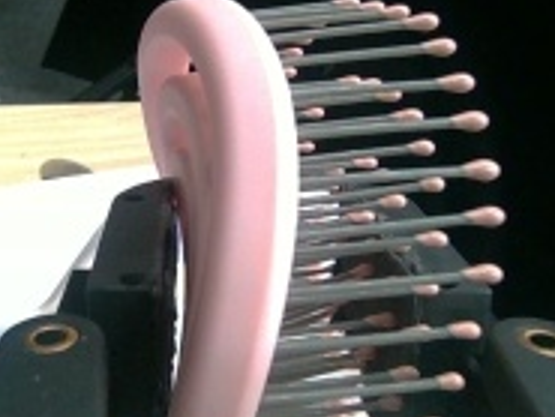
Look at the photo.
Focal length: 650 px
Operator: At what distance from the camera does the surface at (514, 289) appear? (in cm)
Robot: About 130.9 centimeters.
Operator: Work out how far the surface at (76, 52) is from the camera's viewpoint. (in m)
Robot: About 1.592 meters.
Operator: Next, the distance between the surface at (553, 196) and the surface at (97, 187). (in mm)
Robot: About 1053 millimeters.
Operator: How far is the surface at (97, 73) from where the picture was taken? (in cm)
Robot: About 162.4 centimeters.
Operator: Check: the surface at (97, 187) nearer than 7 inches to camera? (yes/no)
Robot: No.
